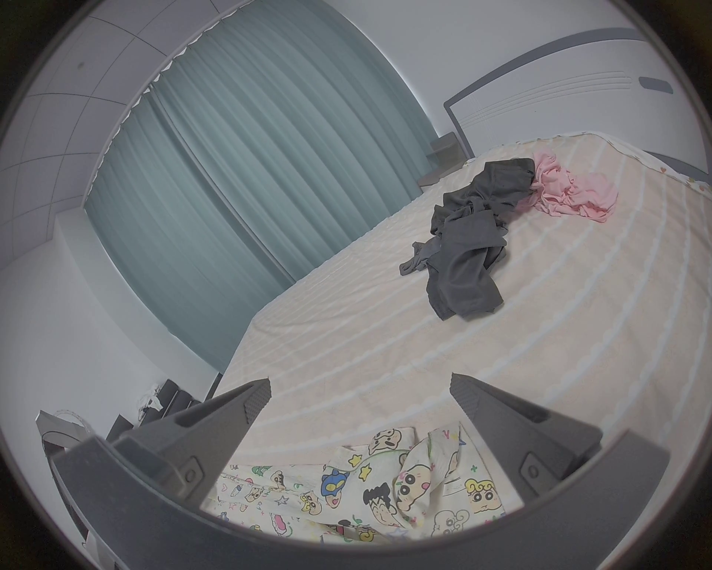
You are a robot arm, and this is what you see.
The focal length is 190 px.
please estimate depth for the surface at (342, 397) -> The camera is 34.2cm from the surface at (342, 397).
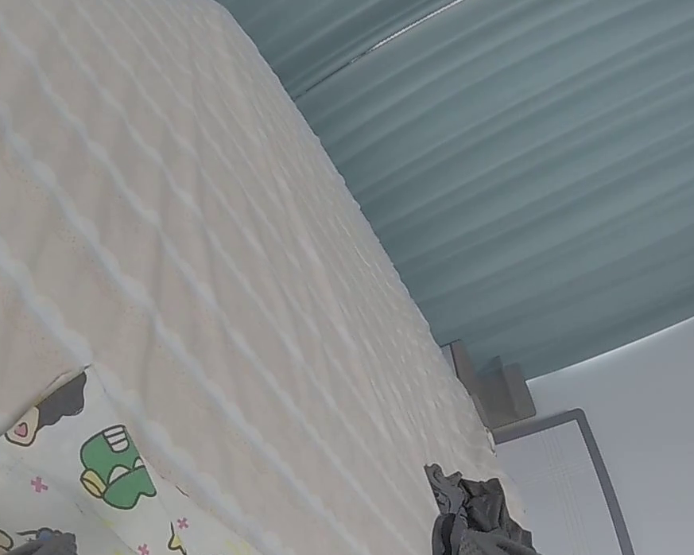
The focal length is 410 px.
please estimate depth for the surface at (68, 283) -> The camera is 24.2cm from the surface at (68, 283).
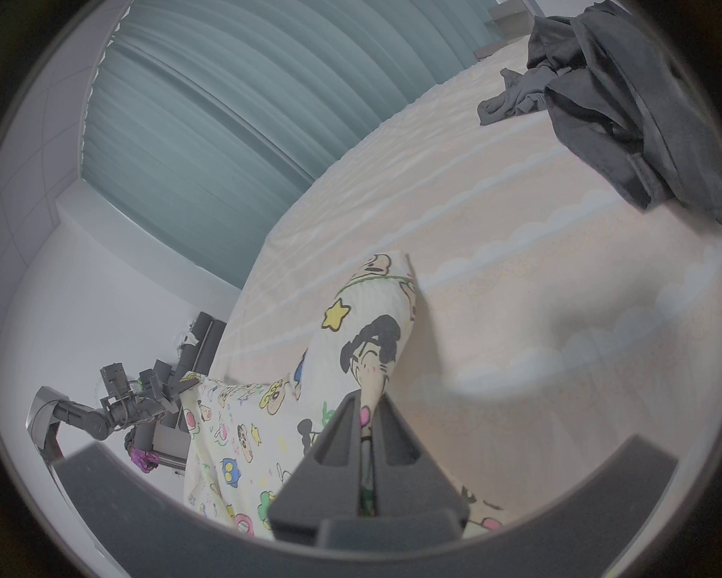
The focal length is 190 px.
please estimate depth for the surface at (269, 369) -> The camera is 24.5cm from the surface at (269, 369).
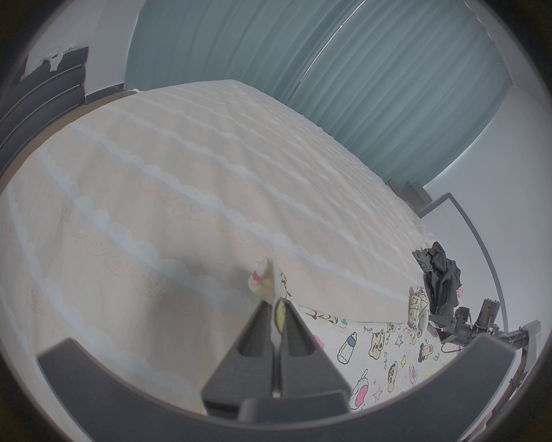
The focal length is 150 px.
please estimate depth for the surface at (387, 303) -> The camera is 20.8cm from the surface at (387, 303).
